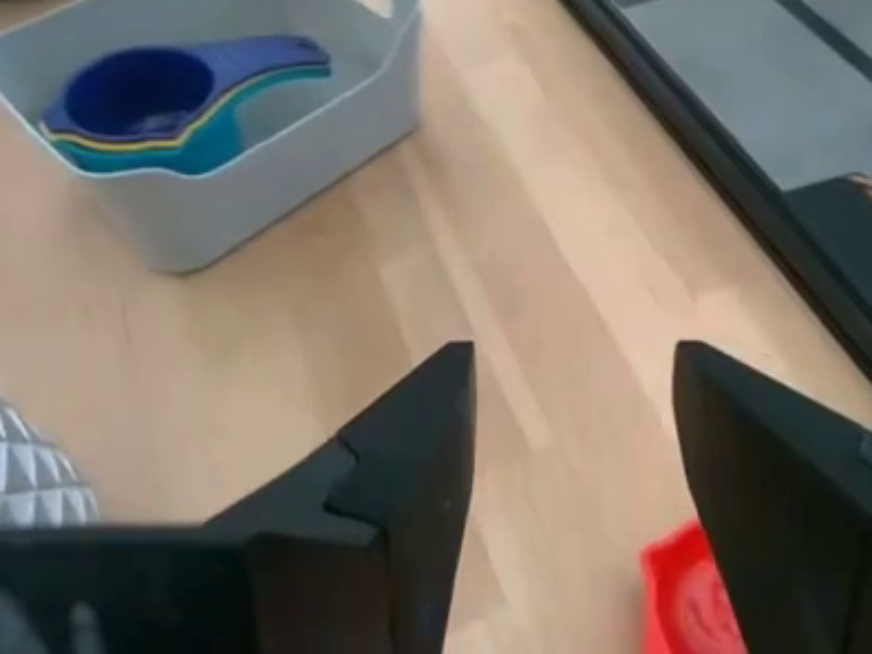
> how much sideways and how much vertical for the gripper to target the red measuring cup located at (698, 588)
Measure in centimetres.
right: 5.5cm / down: 14.8cm
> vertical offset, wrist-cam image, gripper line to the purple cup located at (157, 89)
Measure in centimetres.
up: 0.4cm
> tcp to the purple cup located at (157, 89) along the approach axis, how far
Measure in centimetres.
30.1cm
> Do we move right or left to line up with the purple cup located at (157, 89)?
left
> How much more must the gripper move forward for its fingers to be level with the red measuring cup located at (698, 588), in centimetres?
10.4cm
